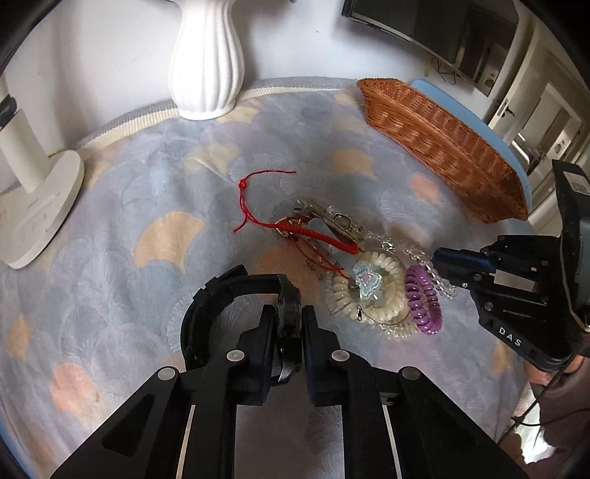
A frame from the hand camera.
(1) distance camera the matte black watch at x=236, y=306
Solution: 13.5 cm
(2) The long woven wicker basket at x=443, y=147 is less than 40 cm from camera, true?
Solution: yes
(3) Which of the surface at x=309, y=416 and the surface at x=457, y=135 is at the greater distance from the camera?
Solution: the surface at x=457, y=135
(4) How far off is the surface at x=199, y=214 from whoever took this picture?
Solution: 16.3 cm
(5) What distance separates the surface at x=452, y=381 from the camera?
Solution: 12.4 cm
